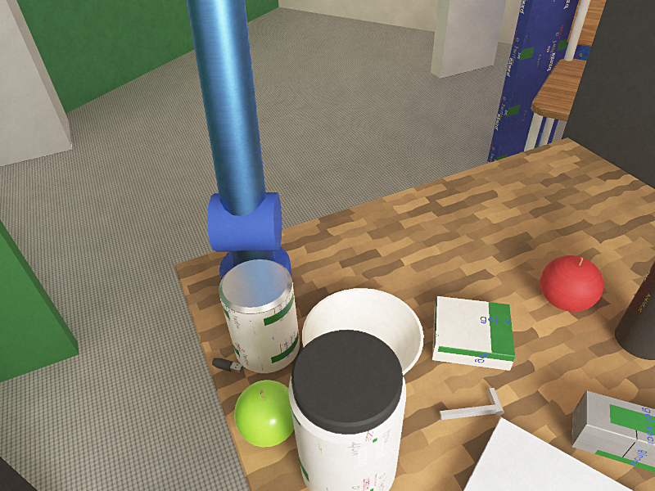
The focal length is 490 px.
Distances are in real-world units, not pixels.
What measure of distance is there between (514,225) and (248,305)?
0.430 meters

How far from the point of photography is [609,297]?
60.1cm

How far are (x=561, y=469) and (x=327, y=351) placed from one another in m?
0.244

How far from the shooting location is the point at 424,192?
77.3 cm

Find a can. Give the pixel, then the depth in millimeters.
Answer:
(260,315), 469 millimeters

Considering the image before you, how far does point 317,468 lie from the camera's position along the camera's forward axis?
0.384 m

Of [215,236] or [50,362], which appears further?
[50,362]

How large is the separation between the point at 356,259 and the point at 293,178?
1412 millimetres

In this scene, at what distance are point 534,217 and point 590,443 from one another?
13.94 inches

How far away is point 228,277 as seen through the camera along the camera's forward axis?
1.630 feet

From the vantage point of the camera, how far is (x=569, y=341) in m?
0.555

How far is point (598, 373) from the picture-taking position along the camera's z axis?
524mm

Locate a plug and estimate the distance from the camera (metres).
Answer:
(227, 365), 0.536 metres

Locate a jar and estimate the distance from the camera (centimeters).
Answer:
(347, 412), 33.7 centimeters

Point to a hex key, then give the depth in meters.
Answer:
(476, 410), 0.489 meters

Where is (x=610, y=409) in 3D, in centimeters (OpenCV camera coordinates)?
(25.9, 15.0, 44.7)

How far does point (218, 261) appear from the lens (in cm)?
67.4

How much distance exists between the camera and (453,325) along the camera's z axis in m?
0.545

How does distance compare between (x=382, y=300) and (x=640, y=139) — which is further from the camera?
(x=640, y=139)

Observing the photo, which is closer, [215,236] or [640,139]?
[215,236]

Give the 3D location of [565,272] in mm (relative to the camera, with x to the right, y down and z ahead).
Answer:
(270, 31, 556)
